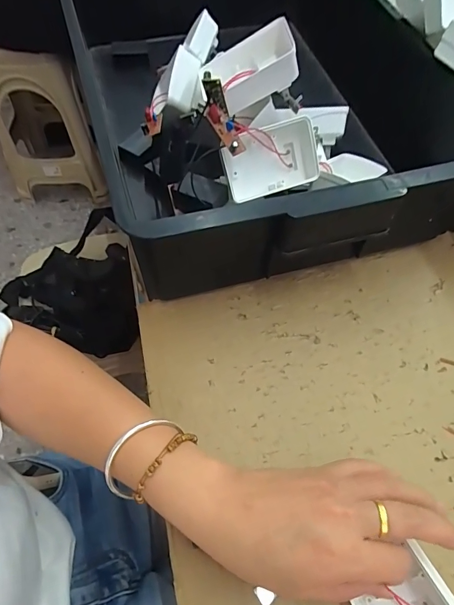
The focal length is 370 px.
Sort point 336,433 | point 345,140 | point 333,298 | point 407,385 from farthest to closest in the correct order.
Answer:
point 345,140
point 333,298
point 407,385
point 336,433

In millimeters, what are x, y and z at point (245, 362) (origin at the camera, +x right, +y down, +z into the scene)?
(17, 59, 333)

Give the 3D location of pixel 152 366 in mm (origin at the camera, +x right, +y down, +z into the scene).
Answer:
(-66, 62, 326)

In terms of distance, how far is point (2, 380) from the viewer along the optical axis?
0.804 feet

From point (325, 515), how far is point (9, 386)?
217 mm

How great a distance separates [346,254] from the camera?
0.390 meters

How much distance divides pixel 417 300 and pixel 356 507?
0.259 meters

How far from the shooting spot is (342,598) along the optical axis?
184mm

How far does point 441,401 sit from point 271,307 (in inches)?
6.90

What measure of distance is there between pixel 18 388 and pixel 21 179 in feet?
5.149

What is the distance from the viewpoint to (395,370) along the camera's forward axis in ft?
1.101

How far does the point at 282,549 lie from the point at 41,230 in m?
1.631

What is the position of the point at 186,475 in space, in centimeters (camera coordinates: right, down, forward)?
(-2.5, 10.8, 21.1)

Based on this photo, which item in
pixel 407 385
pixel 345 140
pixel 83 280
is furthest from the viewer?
pixel 83 280

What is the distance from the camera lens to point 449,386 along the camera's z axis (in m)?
0.328

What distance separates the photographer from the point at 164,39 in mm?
638

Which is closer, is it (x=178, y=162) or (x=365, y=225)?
(x=365, y=225)

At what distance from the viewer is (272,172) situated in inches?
16.36

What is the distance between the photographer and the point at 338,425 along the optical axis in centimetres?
30.0

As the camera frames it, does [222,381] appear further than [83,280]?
No

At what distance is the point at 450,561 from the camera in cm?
23.7

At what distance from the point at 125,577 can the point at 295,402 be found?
0.743ft

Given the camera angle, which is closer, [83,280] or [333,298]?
[333,298]
